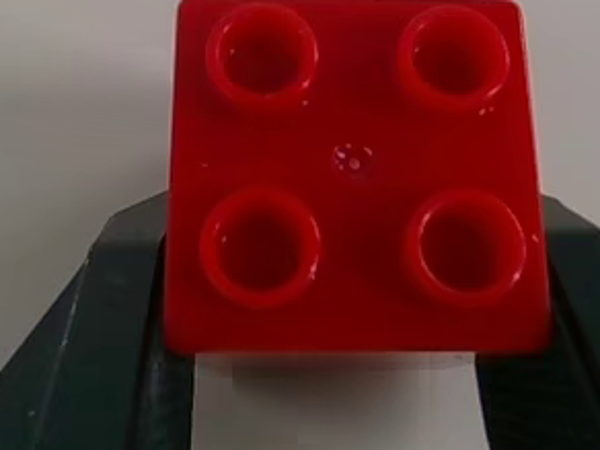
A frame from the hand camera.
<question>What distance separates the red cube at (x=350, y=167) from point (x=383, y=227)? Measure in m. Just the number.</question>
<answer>0.006</answer>
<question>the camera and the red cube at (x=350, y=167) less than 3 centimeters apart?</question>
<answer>No.</answer>
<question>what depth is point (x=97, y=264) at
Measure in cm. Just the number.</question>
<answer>7.5</answer>
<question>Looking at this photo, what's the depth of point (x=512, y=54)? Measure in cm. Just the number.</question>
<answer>7.5</answer>
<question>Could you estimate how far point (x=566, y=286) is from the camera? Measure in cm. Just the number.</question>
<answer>7.2</answer>
